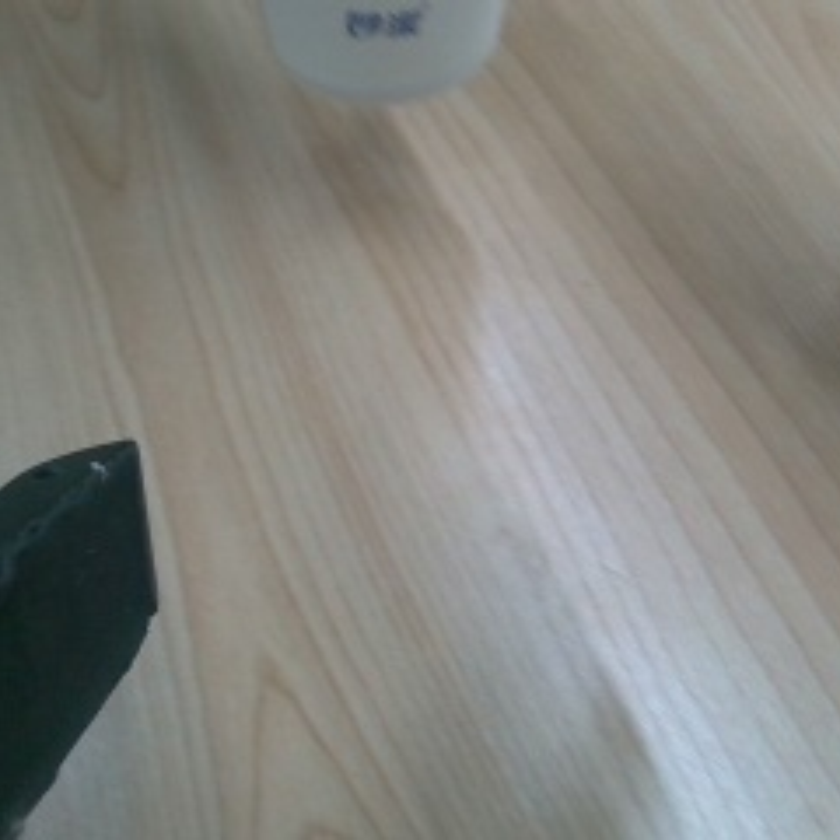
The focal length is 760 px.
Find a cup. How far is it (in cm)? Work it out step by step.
Position in the image: (372, 50)
Edges: (278, 50), (491, 50)
Apparent size = 491 - 278 = 213 px
Actual size: about 4.7 cm
Depth = focal length * actual size / apparent size = 760 * 4.7 / 213 = 16.8 cm
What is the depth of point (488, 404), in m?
0.181
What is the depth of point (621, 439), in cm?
17.8
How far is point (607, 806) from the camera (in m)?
0.140
